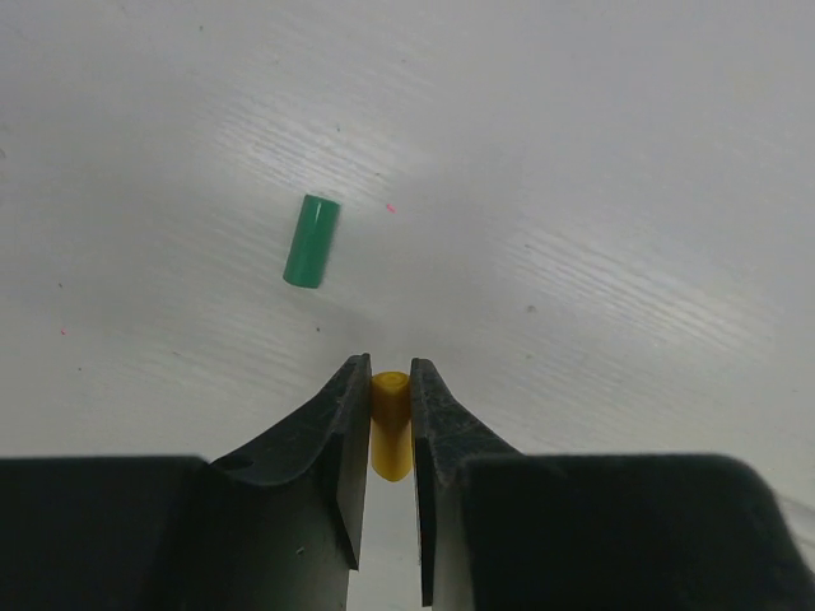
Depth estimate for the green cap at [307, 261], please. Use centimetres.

Roughly 16.8cm.

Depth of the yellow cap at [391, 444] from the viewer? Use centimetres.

Roughly 14.3cm.

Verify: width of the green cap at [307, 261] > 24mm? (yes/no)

No.

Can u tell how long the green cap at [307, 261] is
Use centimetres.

Roughly 3.0cm.

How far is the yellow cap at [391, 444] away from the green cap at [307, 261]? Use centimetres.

Roughly 6.7cm.

